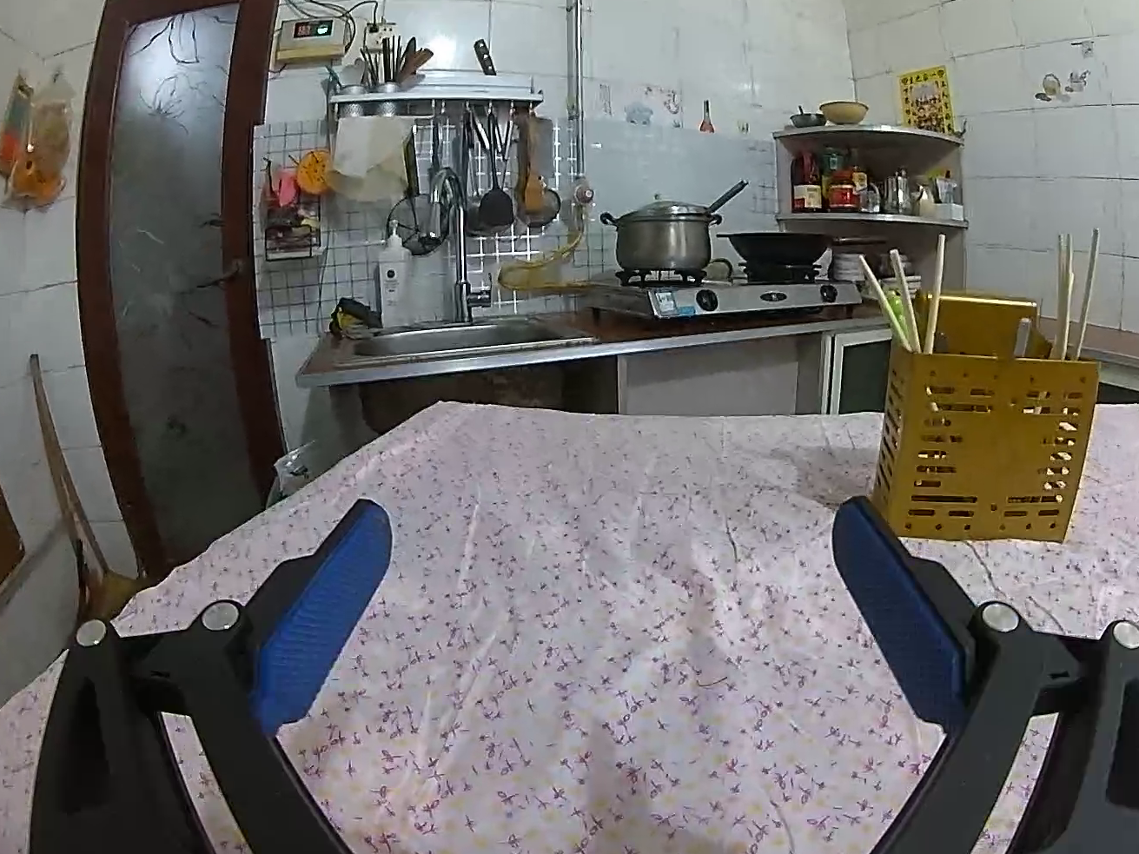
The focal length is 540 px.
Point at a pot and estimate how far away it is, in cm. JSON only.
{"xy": [664, 234], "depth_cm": 129.5}
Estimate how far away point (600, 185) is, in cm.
161.5
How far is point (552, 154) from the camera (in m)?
1.49
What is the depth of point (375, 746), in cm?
16.1
